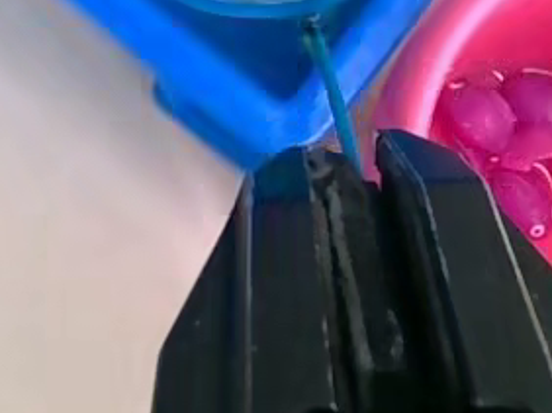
> I'm trying to figure out if pixel (157, 222) or pixel (374, 284) is closer to the camera. Which?
A: pixel (157, 222) B: pixel (374, 284)
B
> Is it pixel (151, 267) or pixel (365, 275) that's farther from the camera?
A: pixel (151, 267) B: pixel (365, 275)
A
> I'd like the distance from the camera to pixel (49, 331).
A: 16.9 inches B: 8.2 inches
B
> Does pixel (278, 314) lie beyond 1.7 inches of the camera?
A: Yes B: No
A
